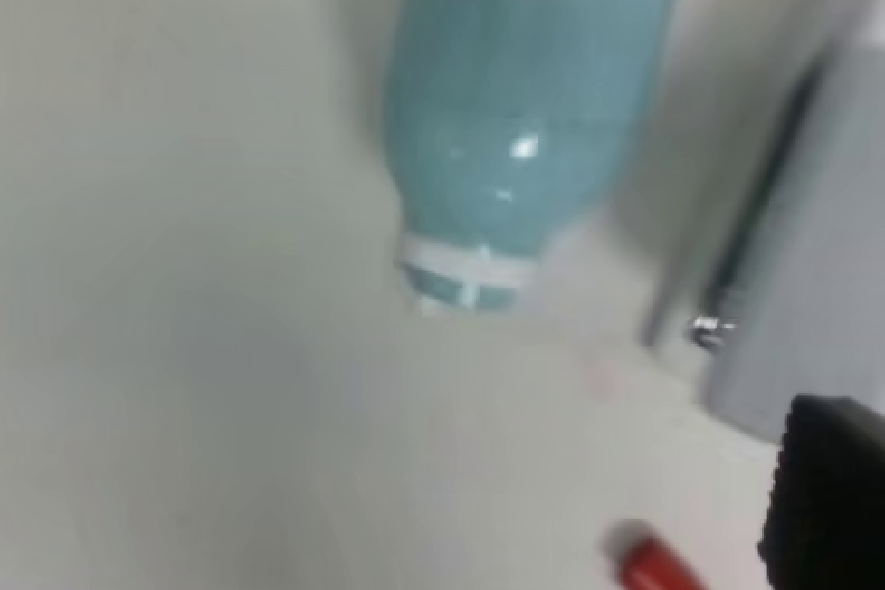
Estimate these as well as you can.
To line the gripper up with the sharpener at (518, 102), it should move 0.04 meters to the right and 0.01 meters up.
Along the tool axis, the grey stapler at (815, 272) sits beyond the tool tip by 0.10 meters.
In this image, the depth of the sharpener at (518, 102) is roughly 0.22 meters.
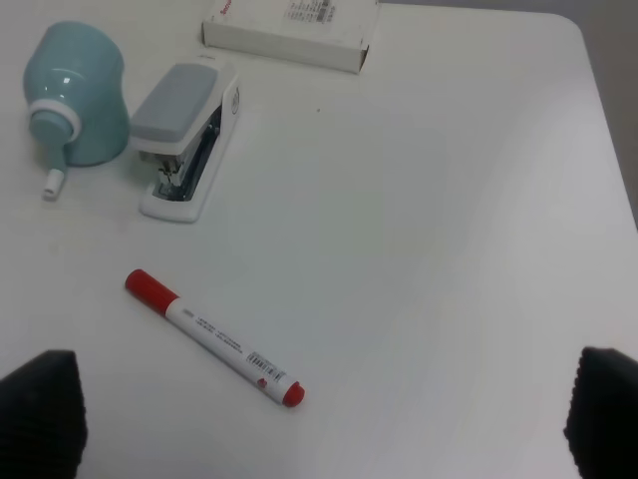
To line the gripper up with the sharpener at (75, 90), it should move 0.16 meters to the left and 0.00 meters up.
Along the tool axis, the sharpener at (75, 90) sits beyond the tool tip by 0.34 meters.
